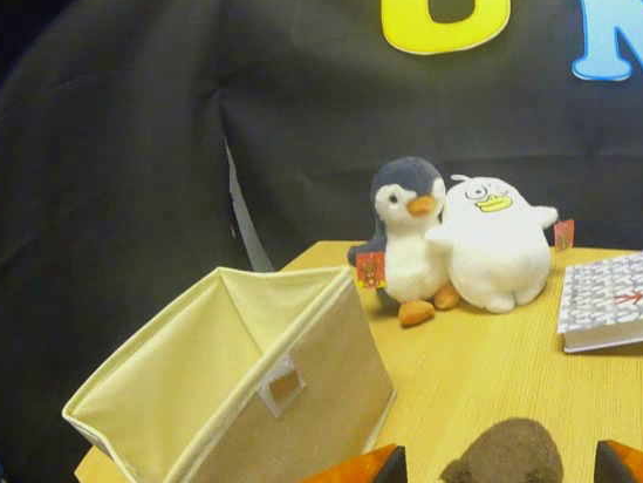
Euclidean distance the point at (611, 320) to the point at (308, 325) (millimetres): 294
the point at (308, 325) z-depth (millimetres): 255
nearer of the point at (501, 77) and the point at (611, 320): point at (611, 320)
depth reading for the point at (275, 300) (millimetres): 379
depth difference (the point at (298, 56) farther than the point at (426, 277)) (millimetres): 282
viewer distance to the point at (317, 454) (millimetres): 243
